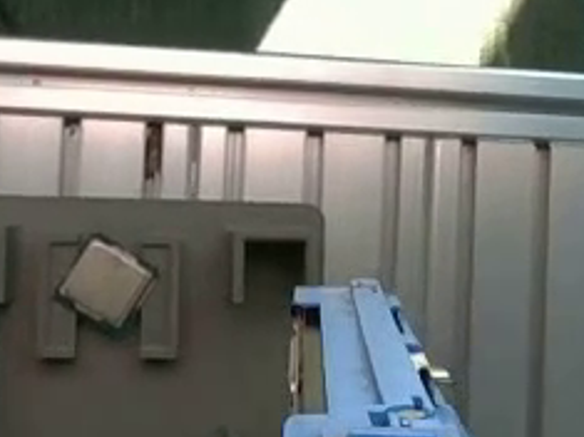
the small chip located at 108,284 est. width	3.6 centimetres
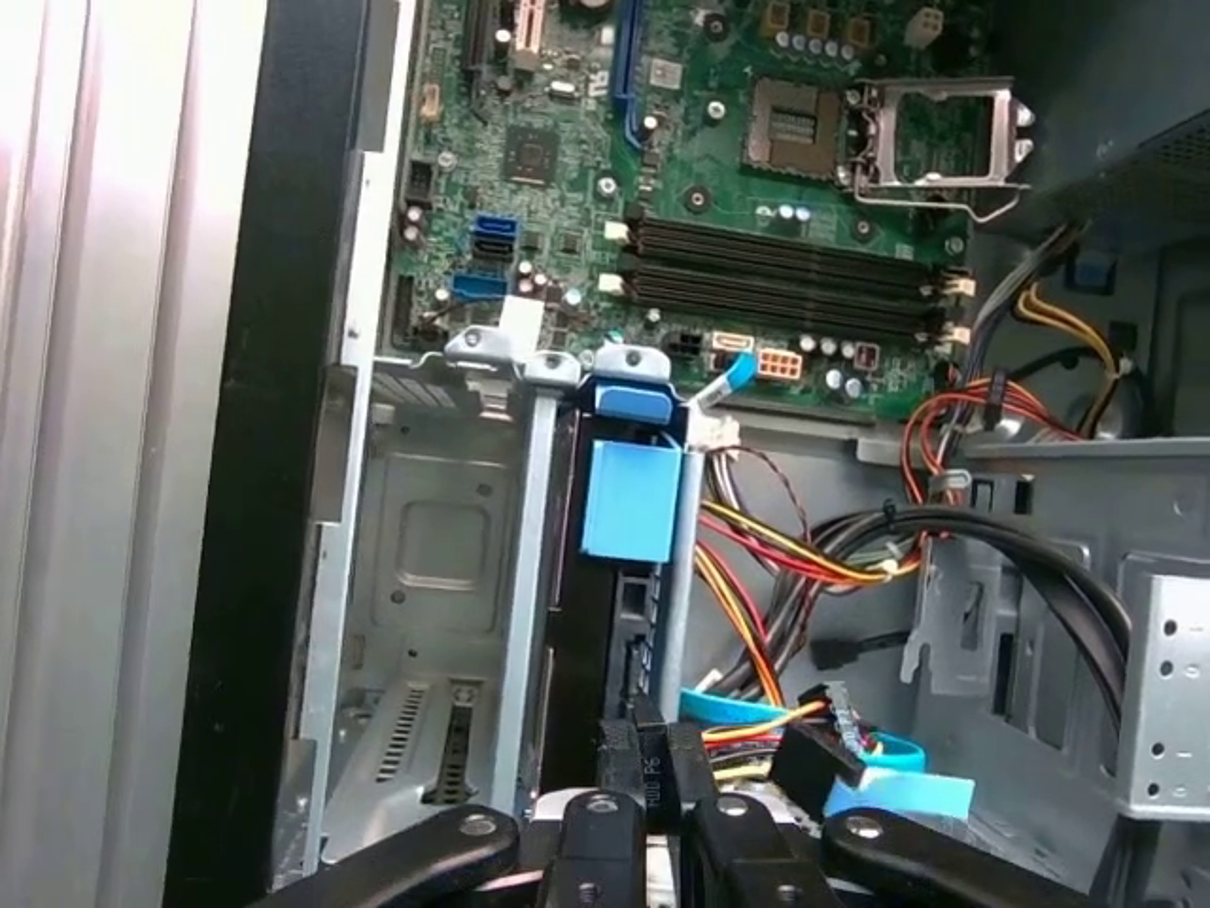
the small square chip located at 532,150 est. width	2.1 centimetres
